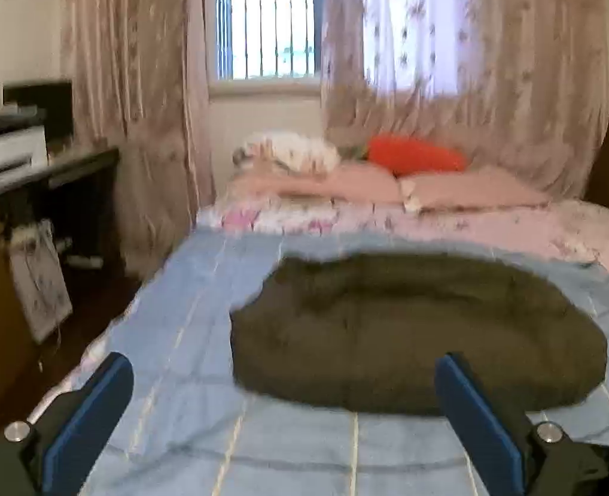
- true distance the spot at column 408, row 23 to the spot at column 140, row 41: 1.27 meters
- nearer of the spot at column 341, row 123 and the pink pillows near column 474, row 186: the pink pillows near column 474, row 186
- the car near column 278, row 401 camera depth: not found
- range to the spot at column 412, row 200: 1.34 meters
